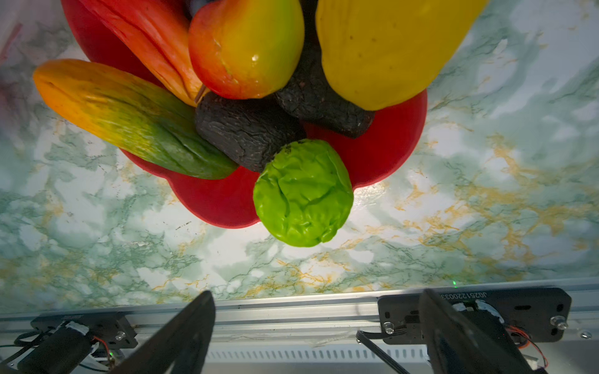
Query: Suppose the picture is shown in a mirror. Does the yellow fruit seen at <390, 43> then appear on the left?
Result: yes
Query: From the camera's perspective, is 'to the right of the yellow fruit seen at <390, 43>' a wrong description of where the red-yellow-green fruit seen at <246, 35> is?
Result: yes
